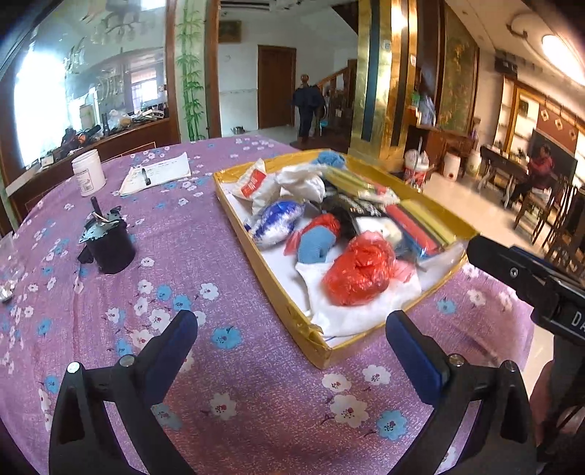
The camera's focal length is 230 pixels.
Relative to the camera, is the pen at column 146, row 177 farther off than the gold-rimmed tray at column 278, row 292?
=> yep
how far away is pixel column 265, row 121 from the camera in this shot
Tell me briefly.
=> 4474 mm, roughly.
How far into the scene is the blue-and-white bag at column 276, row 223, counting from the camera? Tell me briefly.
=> It's about 232 mm away.
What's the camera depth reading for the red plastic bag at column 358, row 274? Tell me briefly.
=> About 161 mm.
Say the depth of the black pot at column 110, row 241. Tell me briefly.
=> Its depth is about 191 mm.
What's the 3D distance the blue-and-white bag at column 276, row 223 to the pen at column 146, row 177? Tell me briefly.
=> It's about 405 mm.
